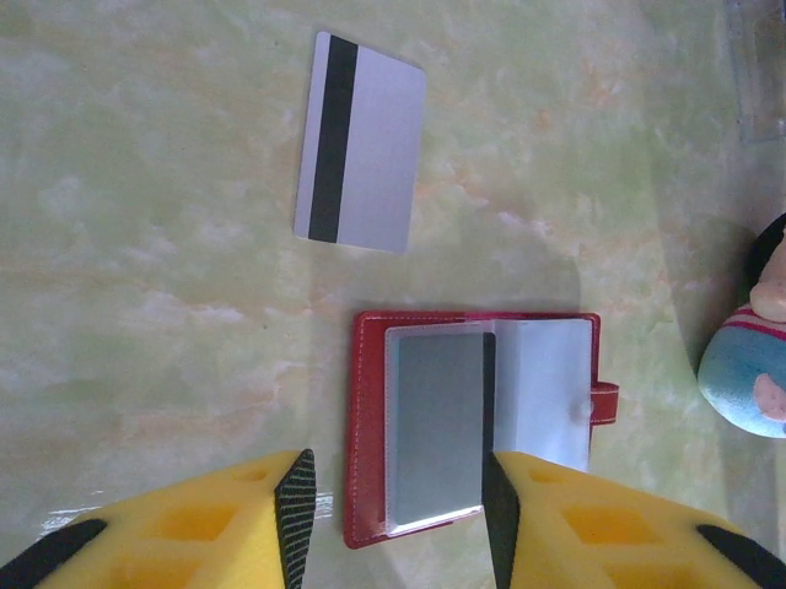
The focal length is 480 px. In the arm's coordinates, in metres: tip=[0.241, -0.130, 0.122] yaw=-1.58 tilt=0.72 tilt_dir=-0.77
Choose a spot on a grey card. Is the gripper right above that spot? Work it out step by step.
Grey card: pixel (366, 98)
Spot straight below the gripper: (256, 364)
Gap right in the picture ≈ 0.046 m
Gap up in the picture ≈ 0.112 m
Picture right, in the arm's axes = (cos(yaw), sin(yaw)) = (cos(-1.58), sin(-1.58)) = (-0.009, -1.000)
Picture up, in the arm's axes = (-sin(yaw), cos(yaw)) = (1.000, -0.009)
Move = gap right × picture right + gap up × picture up = 0.046 × (-0.009, -1.000) + 0.112 × (1.000, -0.009) = (0.112, -0.047) m
Goal = tip + move = (0.241, -0.130) + (0.112, -0.047) = (0.353, -0.177) m
Distance to move = √(0.112² + (-0.047)²) = 0.121 m
Lined up (within 0.02 m)? 0.121 ≥ 0.02, so no
